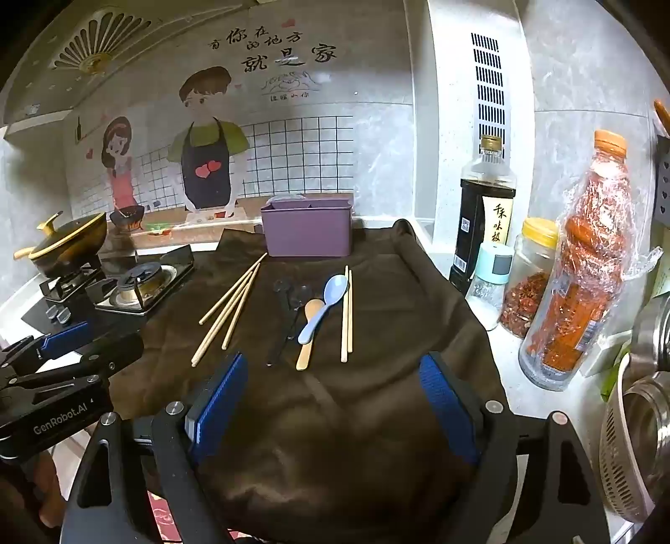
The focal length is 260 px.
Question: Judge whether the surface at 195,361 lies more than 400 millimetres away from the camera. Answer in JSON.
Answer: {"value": false}

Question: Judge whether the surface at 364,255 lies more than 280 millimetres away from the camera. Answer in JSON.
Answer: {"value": true}

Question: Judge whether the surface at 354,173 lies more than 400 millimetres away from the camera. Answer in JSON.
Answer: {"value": true}

